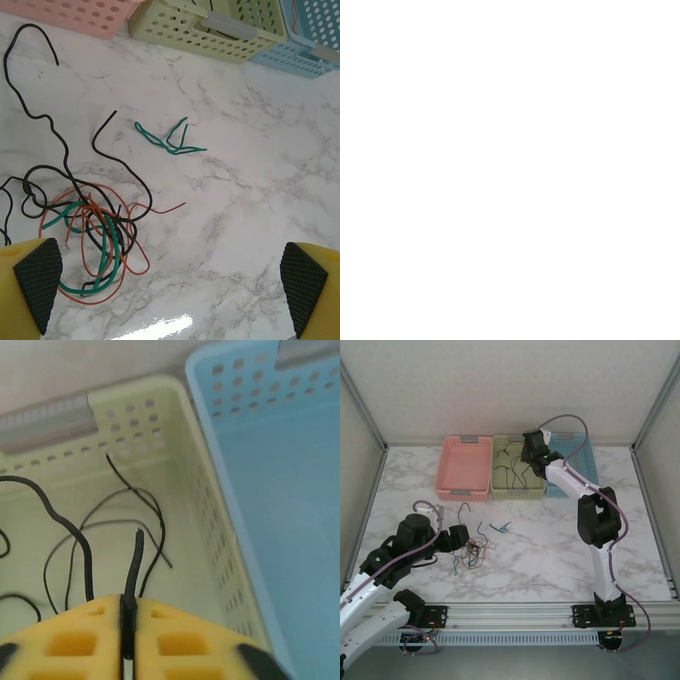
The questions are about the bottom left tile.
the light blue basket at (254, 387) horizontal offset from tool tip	9.3 cm right
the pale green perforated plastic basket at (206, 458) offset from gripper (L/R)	4.5 cm right
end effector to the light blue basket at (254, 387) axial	17.5 cm
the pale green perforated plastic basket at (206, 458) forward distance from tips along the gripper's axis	10.4 cm
